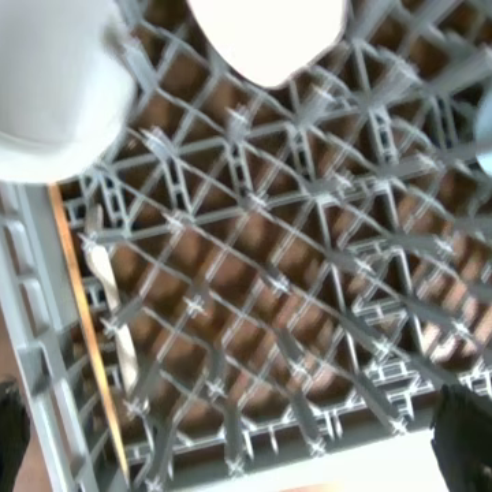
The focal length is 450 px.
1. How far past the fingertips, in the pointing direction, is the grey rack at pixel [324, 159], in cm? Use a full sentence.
Moving straight along its axis, the tool tip reaches the level of the grey rack at pixel [324, 159] after 27.4 centimeters.
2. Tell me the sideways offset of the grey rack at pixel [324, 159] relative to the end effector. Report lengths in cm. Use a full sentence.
The side-to-side move that centers the gripper on the grey rack at pixel [324, 159] is 7.1 centimeters to the right.
